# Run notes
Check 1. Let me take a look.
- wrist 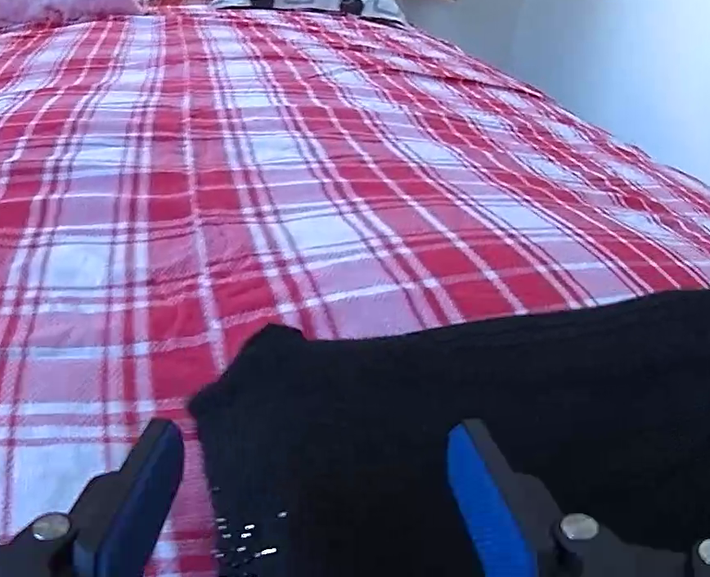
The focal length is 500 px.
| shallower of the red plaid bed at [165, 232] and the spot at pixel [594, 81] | red plaid bed at [165, 232] |
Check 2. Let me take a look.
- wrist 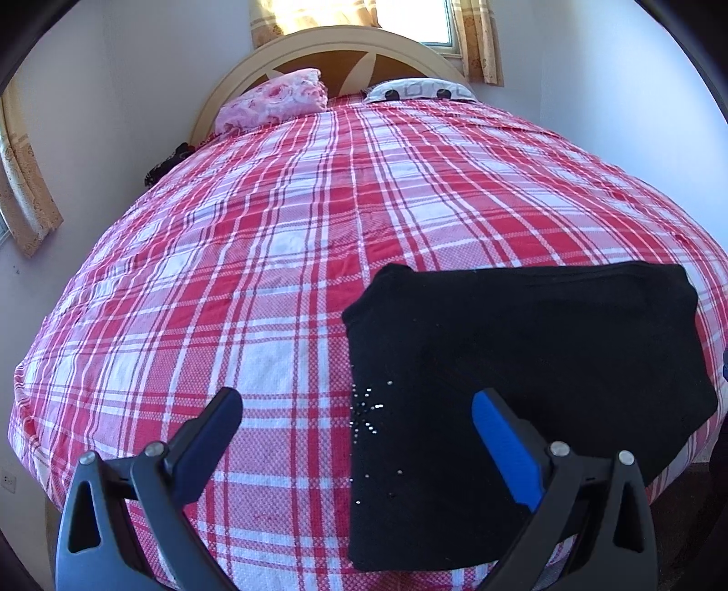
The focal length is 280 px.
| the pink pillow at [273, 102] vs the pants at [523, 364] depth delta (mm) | 846 |
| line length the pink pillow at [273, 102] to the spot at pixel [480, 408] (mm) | 1375 |
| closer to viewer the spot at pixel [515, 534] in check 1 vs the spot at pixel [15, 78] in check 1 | spot at pixel [515, 534] in check 1 |
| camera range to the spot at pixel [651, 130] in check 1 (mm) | 1562 |
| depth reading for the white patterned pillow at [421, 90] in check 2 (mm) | 1064 |
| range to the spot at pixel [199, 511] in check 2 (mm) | 125 |
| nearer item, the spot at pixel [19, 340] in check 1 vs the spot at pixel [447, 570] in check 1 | spot at pixel [447, 570] in check 1 |
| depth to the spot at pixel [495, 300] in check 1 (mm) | 283 |
